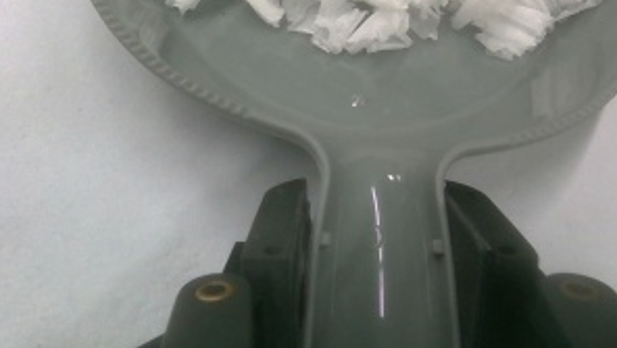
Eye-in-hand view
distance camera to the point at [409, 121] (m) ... 0.122
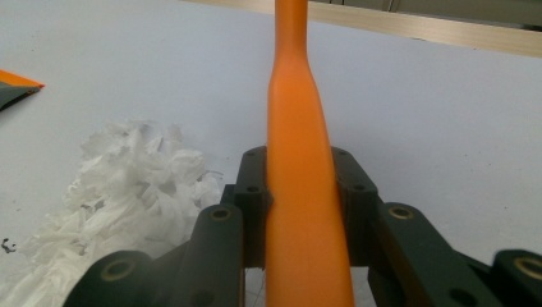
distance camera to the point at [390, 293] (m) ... 0.061
